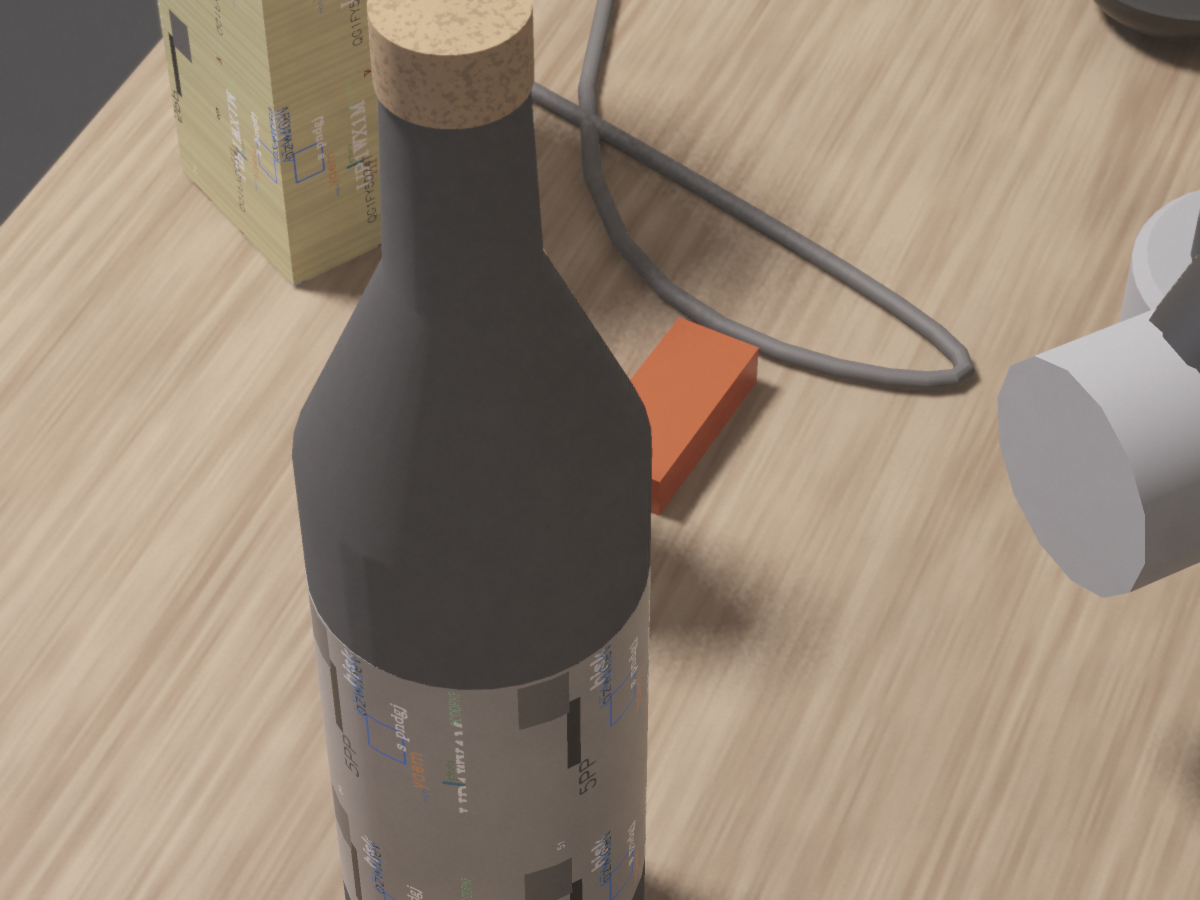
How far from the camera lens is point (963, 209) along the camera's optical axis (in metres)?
0.910

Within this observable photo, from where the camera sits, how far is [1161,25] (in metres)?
0.946

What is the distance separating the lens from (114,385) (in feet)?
2.803

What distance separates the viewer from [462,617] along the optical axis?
1.850ft

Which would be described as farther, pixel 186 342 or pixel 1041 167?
pixel 1041 167

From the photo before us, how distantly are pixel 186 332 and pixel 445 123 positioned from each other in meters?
0.386

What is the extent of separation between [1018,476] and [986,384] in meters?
0.152

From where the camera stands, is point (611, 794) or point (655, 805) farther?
point (655, 805)

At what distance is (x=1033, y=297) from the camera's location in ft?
2.890

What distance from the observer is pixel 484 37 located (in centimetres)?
49.0

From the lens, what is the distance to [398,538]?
1.818 ft

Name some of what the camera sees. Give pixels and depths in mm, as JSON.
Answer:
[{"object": "bottle", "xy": [475, 510], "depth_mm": 549}]

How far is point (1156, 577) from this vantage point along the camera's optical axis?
673mm

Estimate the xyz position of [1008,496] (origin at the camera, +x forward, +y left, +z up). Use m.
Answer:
(0.822, -0.122, -0.014)

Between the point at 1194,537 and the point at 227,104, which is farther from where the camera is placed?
the point at 227,104

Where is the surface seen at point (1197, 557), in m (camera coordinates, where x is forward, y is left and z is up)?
(0.675, -0.146, -0.026)

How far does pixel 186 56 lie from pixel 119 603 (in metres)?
0.186

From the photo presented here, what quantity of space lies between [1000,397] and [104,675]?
0.264m
